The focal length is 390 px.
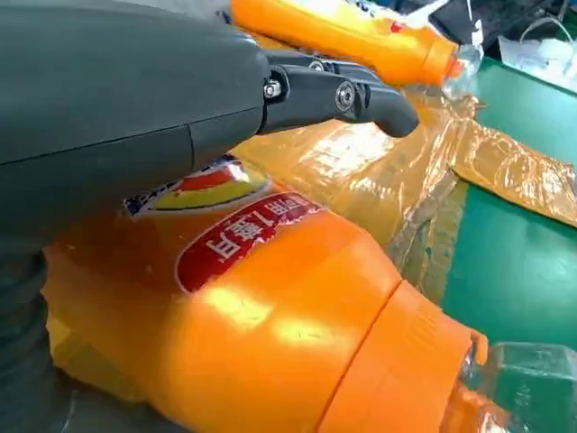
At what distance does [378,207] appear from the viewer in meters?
0.21

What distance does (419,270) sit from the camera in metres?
0.19

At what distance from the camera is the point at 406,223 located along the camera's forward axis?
20.9cm

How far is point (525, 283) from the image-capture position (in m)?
0.20

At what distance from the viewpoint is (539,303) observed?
0.19m

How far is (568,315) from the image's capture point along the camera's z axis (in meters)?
0.19

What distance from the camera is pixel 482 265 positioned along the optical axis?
0.661 ft

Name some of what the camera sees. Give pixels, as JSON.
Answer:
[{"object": "bottle", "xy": [266, 298]}]

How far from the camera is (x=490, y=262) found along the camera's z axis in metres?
0.20
